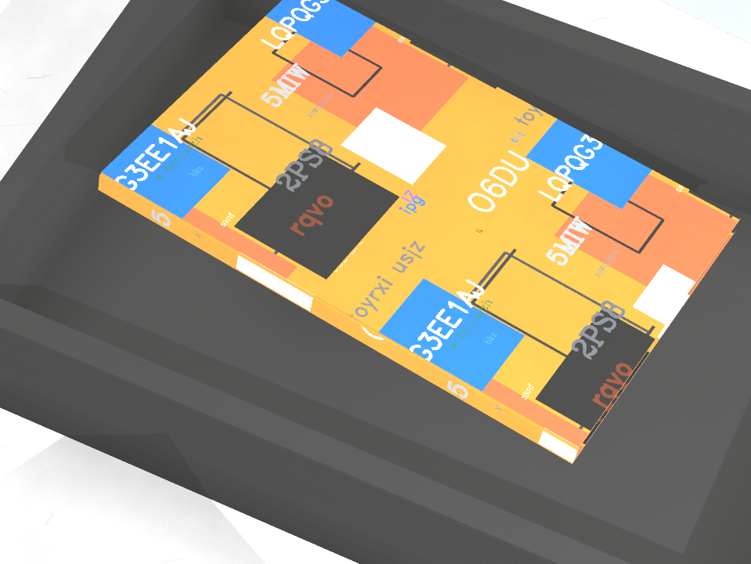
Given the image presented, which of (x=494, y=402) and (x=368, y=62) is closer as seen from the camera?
(x=494, y=402)

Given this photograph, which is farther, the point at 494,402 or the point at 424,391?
the point at 424,391

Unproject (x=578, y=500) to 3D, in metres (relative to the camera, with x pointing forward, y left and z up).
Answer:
(0.927, -0.089, -0.096)

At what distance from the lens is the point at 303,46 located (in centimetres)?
97.5

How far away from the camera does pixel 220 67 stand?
957 mm

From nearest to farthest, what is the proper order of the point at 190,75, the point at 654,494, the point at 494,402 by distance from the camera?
the point at 494,402 → the point at 654,494 → the point at 190,75

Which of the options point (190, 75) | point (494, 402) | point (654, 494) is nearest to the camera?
point (494, 402)

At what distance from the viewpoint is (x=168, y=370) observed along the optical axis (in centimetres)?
87.7

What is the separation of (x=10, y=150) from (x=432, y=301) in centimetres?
26.1

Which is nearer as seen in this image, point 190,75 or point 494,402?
point 494,402

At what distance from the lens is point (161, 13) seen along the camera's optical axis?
999mm

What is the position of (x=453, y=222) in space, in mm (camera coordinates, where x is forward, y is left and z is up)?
(917, -34, 26)

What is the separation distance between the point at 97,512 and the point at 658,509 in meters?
0.245

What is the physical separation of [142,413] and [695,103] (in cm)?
29.2

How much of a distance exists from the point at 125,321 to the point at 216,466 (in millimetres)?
108

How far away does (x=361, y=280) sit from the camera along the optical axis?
0.887 meters

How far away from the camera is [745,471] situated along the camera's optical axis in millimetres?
936

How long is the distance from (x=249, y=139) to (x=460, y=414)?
0.509ft

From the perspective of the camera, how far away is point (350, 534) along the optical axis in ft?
2.929

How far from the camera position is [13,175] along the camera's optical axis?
93.2 centimetres

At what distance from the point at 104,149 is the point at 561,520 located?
277 mm

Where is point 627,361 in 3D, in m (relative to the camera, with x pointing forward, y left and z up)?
(0.881, -0.105, -0.033)

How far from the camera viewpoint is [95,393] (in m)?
0.897
